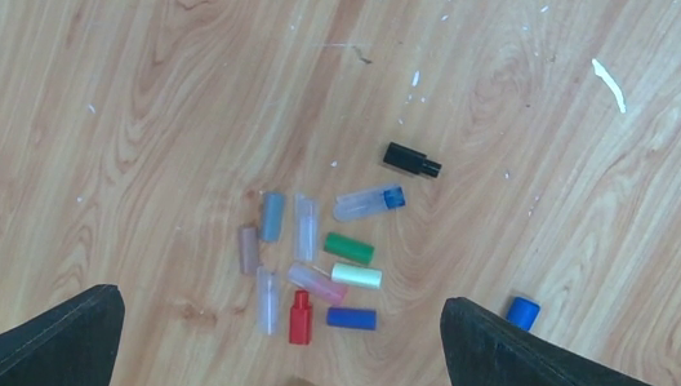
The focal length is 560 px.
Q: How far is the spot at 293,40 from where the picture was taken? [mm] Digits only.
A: 356
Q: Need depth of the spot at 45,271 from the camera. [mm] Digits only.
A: 386
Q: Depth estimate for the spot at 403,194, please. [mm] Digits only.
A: 347
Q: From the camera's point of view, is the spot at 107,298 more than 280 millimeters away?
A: no
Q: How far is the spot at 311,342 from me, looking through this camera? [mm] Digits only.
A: 361
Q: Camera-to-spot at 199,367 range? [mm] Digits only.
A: 372
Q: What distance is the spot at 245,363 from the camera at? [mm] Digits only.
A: 367
